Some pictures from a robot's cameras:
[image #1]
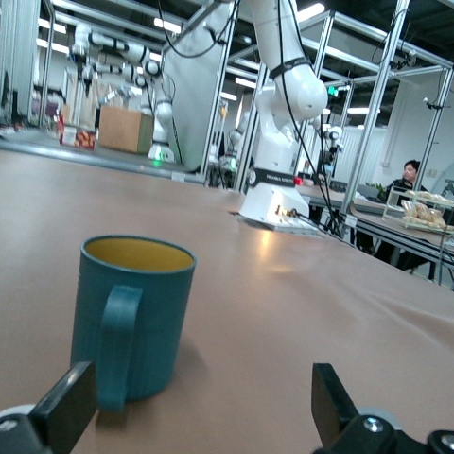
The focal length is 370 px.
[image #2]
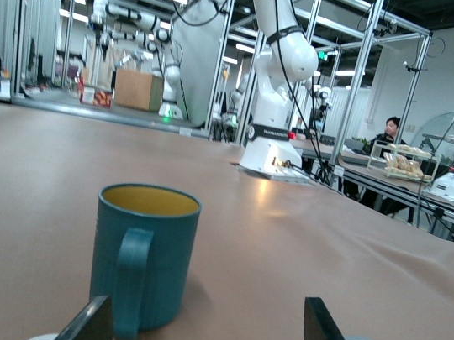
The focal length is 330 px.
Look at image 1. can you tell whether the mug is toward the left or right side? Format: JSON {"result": "left"}
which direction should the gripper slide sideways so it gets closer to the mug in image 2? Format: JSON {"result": "left"}
